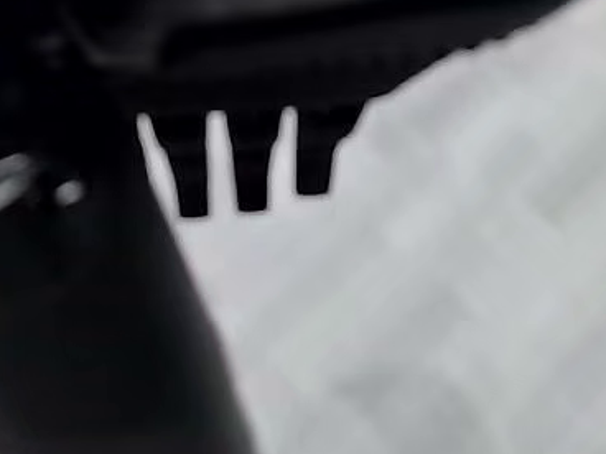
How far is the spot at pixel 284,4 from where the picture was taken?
51mm.
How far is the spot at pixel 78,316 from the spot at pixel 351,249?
569mm.
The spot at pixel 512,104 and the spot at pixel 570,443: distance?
414mm.
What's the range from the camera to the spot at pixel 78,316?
69mm.
